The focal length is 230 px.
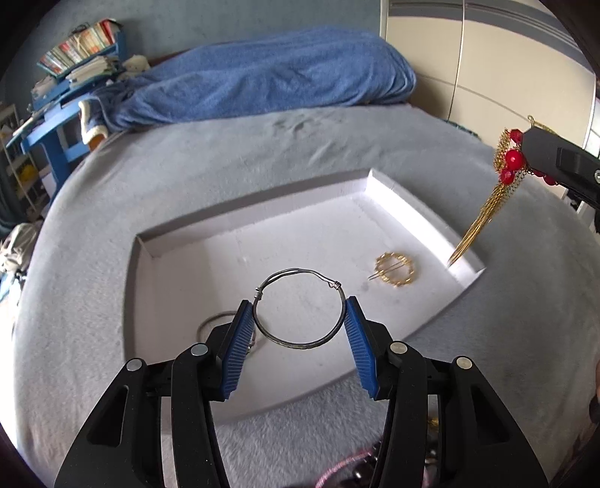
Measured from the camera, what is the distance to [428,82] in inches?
43.36

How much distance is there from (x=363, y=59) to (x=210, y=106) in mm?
625

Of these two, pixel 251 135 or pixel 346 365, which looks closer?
pixel 346 365

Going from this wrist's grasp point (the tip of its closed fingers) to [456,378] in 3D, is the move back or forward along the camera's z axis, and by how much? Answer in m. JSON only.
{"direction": "back", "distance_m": 0.077}

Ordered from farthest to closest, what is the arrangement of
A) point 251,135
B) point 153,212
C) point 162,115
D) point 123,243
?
point 162,115 > point 251,135 > point 153,212 > point 123,243

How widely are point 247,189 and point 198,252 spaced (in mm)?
131

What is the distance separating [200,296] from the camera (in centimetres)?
19.0

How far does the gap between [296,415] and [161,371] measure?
10.1cm

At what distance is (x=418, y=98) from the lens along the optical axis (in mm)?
1254

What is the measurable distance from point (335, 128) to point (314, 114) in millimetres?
175

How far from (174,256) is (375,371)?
0.733ft

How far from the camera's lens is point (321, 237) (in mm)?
238

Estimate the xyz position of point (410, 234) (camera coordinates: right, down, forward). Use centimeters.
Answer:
(12.4, -1.5, 24.1)

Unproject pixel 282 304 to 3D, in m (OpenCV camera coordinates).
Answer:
(-0.015, 0.046, 0.186)

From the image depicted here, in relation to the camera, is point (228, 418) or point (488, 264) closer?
point (228, 418)

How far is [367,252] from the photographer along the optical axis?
0.224 metres

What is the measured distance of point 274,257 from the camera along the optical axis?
8.69 inches

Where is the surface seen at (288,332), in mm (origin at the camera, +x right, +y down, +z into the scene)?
(-9, 64, 169)

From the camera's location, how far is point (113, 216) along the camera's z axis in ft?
0.916

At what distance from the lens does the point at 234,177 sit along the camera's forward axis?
341 millimetres

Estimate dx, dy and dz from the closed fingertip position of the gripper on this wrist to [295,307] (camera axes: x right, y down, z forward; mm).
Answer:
(-3, 13, 53)

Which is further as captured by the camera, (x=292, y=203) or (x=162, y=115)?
(x=162, y=115)

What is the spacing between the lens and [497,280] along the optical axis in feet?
0.636

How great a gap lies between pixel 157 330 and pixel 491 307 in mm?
319

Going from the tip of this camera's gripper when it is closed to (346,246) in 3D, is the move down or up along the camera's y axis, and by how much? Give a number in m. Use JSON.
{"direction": "up", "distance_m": 0.037}

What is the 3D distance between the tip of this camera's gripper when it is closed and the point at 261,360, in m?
0.059

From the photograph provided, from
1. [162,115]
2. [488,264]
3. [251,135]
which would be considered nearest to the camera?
[488,264]
